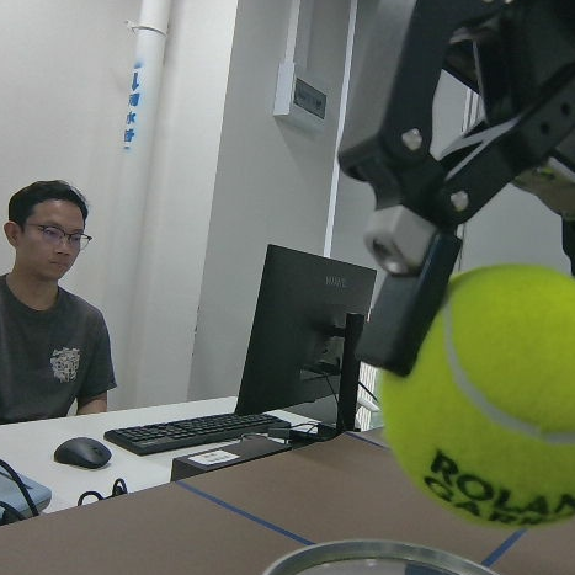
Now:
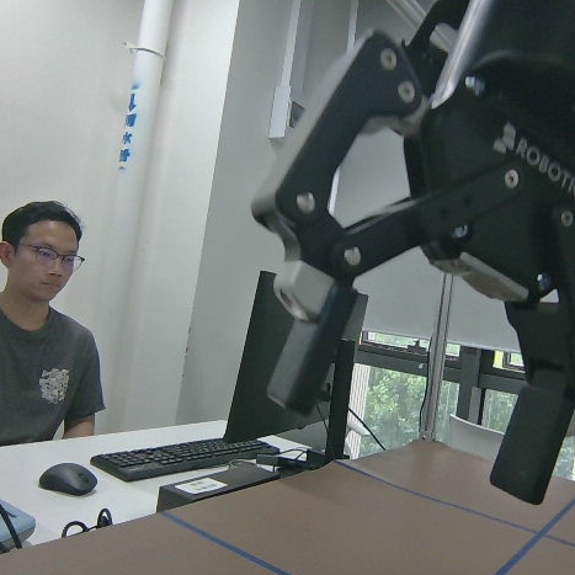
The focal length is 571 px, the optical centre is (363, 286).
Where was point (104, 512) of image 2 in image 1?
[118, 483]
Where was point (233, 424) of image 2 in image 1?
[243, 399]
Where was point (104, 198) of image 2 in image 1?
[109, 179]
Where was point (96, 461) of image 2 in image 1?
[110, 436]
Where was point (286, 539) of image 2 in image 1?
[299, 506]
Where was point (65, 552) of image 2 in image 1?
[82, 519]
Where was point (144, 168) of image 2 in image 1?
[149, 147]
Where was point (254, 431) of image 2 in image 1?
[264, 406]
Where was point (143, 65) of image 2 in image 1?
[145, 44]
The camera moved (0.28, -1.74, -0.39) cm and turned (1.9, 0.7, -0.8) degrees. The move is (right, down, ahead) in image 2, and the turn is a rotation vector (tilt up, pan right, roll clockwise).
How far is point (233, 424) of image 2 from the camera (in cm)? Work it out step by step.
In image 1: (243, 399)
Lens distortion: small
Without the rotation = (243, 399) rotated by (-1.9, -0.7, 0.8) degrees = (233, 417)
Disparity in y = 417 - 424 = -7 px, too small to triangulate
Depth by eye ≈ 100.8 cm
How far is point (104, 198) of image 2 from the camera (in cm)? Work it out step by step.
In image 1: (109, 179)
Lens distortion: small
Without the rotation = (109, 179) rotated by (-1.9, -0.7, 0.8) degrees = (103, 194)
Disparity in y = 194 - 198 = -4 px, too small to triangulate
Depth by eye ≈ 259.8 cm
